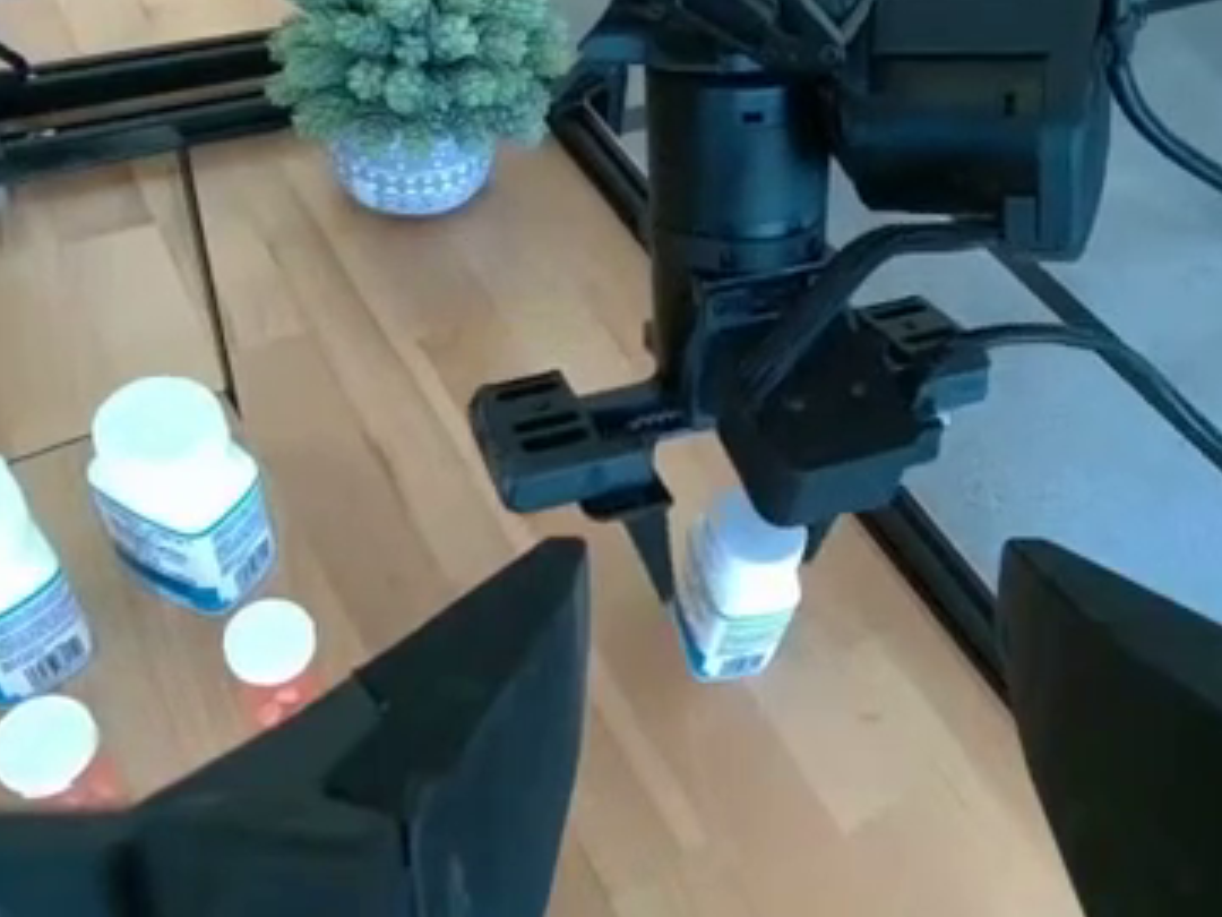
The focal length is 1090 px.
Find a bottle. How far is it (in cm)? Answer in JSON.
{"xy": [178, 480], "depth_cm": 35.0}
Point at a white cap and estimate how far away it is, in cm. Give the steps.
Position in the image: (273, 626)
Endpoints: (224, 654), (313, 631)
Apparent size = √((313 − 224)² + (654 − 631)²) = 92 px
Real size ≈ 2.7 cm
Distance = focal length × real size ÷ apparent size = 1090 × 2.7 ÷ 92 = 32.0 cm
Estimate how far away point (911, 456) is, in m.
0.329
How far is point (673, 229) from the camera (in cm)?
33.8
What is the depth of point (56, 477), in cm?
45.7
